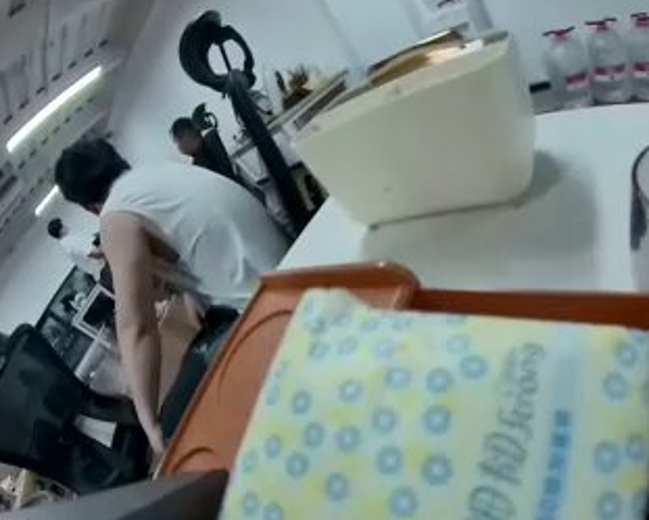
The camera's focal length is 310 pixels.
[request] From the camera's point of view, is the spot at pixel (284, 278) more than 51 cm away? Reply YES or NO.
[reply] NO
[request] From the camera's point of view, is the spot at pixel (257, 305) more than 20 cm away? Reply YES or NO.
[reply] YES
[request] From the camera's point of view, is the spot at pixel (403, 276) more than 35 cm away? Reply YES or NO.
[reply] NO
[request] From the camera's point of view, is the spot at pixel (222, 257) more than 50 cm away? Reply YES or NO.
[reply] YES
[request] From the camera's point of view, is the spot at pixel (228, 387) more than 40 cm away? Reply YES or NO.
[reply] NO
